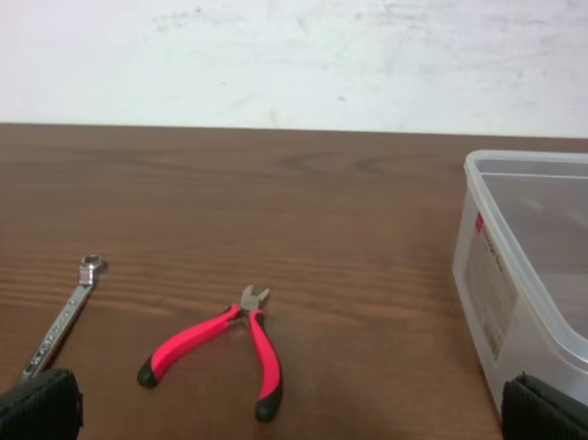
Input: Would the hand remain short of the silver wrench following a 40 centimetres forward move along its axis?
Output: Nope.
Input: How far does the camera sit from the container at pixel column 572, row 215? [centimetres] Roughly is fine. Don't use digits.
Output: Thirty-two centimetres.
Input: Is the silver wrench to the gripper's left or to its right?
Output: Left.
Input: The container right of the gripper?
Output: Yep.
